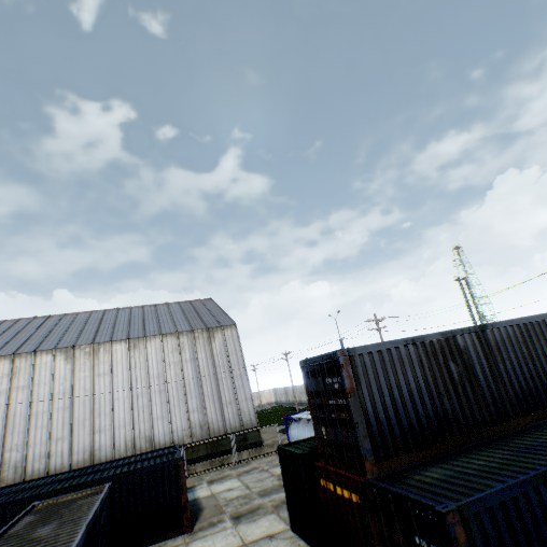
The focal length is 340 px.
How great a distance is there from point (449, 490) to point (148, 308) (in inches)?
1550

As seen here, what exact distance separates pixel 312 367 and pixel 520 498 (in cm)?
542

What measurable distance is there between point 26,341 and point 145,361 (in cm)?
1119

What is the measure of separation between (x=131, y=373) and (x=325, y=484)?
23943 mm

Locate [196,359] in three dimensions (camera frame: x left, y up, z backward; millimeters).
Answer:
(7135, -7958, -31407)

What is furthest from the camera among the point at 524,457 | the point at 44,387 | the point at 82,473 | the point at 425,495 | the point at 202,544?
the point at 44,387

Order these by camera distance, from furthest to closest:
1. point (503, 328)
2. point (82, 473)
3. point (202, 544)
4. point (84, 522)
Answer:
point (82, 473)
point (202, 544)
point (503, 328)
point (84, 522)

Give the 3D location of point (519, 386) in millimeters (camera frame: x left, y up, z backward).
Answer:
(-7341, -3406, -10525)

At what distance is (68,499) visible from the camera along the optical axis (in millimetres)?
12220

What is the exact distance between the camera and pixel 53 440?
25.2 m

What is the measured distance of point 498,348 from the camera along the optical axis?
10.8 meters

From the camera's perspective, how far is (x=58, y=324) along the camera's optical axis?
3564 centimetres

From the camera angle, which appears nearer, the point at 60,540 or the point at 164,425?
the point at 60,540

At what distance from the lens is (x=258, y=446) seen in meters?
28.8

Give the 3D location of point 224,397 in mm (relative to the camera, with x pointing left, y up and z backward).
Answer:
(4386, -11051, -30216)

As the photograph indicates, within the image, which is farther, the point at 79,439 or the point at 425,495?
the point at 79,439

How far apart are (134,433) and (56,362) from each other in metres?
8.85

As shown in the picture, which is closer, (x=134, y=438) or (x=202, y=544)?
(x=202, y=544)

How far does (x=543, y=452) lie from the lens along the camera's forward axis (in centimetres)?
797

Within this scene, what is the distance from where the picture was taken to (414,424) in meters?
8.98

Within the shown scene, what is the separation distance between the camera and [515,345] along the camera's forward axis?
36.1 feet

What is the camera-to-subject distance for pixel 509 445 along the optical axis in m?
8.93

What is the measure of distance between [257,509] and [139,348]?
61.9 ft
